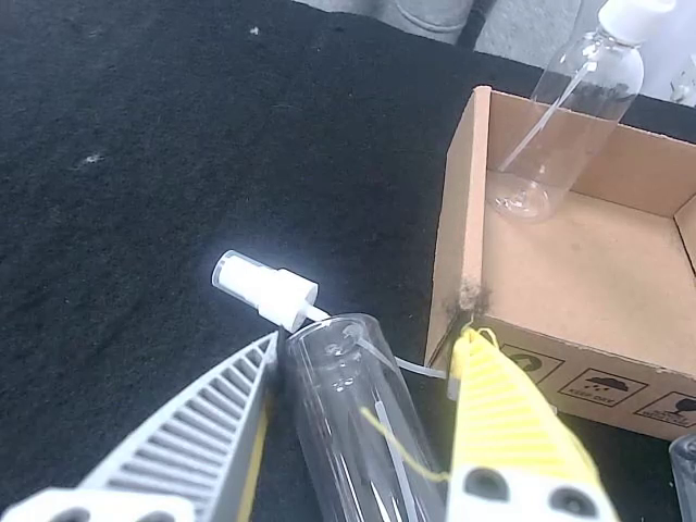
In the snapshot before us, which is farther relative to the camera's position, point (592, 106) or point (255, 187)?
point (255, 187)

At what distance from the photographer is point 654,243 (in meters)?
0.294

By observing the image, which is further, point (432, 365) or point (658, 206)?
point (658, 206)

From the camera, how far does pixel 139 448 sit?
8.7 cm

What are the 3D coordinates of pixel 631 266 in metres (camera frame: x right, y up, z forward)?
(0.166, -0.007, 0.279)

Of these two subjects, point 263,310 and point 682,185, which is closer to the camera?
point 263,310

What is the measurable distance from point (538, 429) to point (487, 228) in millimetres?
199

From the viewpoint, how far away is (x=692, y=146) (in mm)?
276

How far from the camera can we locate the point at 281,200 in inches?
10.77

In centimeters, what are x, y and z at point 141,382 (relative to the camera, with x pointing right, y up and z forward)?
(-7.9, -5.2, 20.1)

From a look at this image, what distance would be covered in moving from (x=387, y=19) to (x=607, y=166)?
0.363 metres

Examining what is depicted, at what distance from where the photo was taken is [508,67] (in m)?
0.396

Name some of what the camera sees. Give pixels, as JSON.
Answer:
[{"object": "clear bottle", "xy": [359, 436]}]

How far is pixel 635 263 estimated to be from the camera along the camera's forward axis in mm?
281

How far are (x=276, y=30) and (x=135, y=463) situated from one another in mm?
364

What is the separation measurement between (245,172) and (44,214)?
104mm

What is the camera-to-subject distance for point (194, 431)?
0.093m

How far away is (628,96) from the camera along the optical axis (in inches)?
9.14
